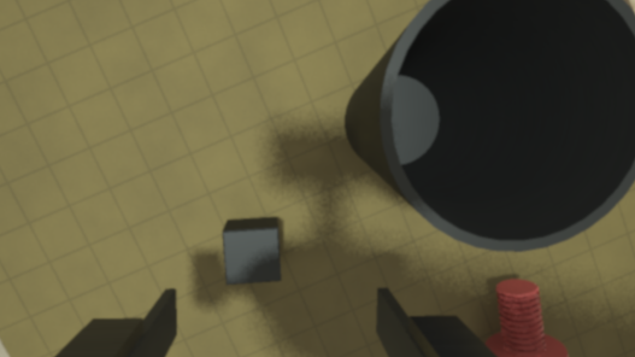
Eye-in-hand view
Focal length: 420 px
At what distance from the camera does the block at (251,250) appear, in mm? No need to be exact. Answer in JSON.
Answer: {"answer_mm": 194}
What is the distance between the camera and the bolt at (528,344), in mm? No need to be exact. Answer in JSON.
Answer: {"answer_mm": 214}
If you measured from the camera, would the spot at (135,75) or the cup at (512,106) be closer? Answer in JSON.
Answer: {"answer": "cup at (512,106)"}
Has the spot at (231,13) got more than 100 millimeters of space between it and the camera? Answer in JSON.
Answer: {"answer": true}
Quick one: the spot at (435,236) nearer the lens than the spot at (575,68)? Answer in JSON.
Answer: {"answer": false}
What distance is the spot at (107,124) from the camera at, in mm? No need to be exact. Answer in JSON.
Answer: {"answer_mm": 205}
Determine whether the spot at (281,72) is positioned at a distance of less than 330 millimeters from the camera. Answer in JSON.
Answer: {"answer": true}
